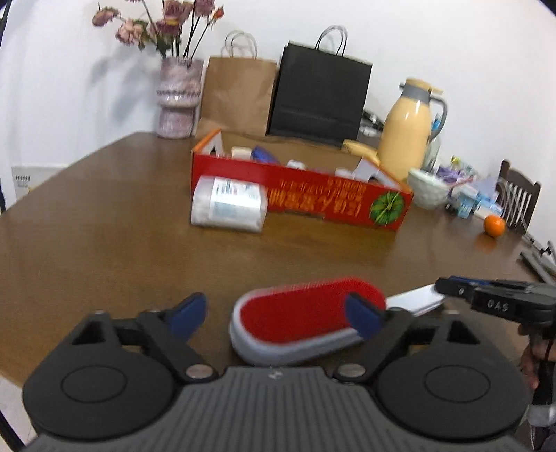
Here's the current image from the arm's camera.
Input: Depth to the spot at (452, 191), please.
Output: About 24.5 inches.
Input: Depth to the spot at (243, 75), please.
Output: About 25.3 inches.
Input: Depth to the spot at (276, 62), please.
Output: About 26.4 inches.
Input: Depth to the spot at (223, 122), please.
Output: About 27.4 inches.
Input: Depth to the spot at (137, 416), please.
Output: About 1.5 inches.
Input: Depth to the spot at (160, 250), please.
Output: About 9.5 inches.
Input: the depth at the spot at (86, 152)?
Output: About 29.3 inches.
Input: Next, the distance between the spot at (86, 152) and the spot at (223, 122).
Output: About 22.1 inches.
